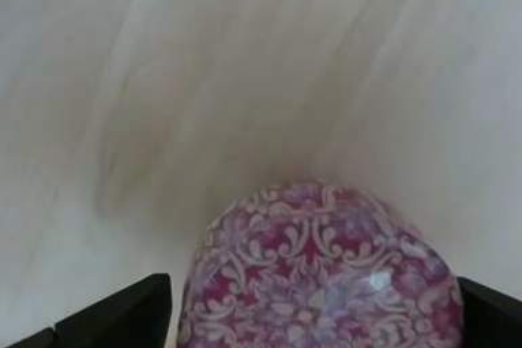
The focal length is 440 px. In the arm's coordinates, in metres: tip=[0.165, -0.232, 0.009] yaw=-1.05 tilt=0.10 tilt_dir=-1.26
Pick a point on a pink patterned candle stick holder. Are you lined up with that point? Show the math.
Pink patterned candle stick holder: pixel (318, 314)
Going straight down, the gripper lands at: (305, 294)
Gap right in the picture ≈ -0.002 m
Gap up in the picture ≈ 0.008 m (measured in the arm's xy plane; from this camera angle, the point appears below the landing spot)
Picture right, in the arm's axes = (cos(yaw), sin(yaw)) = (cos(-1.05), sin(-1.05)) = (0.498, -0.867)
Picture up, in the arm's axes = (-sin(yaw), cos(yaw)) = (0.867, 0.498)
Move = gap right · picture right + gap up · picture up = -0.002 · (0.498, -0.867) + 0.008 · (0.867, 0.498) = (0.006, 0.006) m
New position = tip + move = (0.165, -0.232) + (0.006, 0.006) = (0.171, -0.226) m
Length of the move = √(0.006² + 0.006²) = 0.008 m
Lined up (within 0.02 m)? 0.008 < 0.02, so yes
